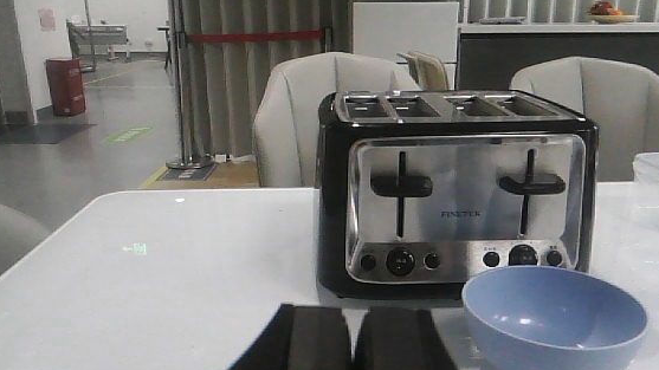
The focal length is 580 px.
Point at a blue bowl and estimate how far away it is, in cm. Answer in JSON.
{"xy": [553, 329], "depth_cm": 49.3}
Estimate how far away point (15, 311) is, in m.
0.553
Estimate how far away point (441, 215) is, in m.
0.531
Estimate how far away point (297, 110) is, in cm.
152.2
